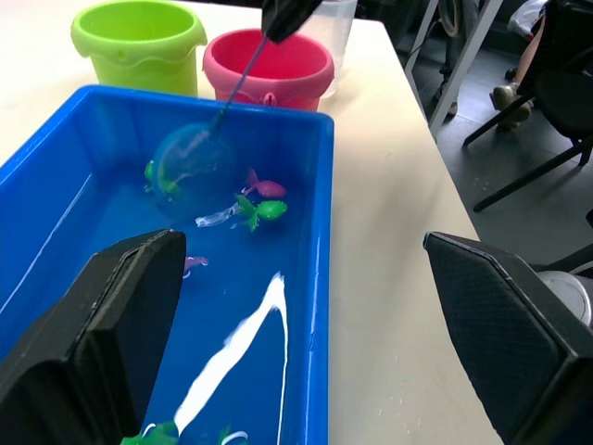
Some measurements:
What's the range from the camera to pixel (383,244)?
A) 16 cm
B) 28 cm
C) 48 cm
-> B
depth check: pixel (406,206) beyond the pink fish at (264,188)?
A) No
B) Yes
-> B
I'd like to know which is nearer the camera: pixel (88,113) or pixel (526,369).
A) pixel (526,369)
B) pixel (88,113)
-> A
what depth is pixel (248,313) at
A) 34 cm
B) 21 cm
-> B
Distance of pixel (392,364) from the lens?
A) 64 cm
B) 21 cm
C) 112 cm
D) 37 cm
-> B
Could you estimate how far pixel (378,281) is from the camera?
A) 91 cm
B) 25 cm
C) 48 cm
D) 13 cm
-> B
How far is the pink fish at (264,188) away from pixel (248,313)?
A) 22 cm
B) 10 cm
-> B
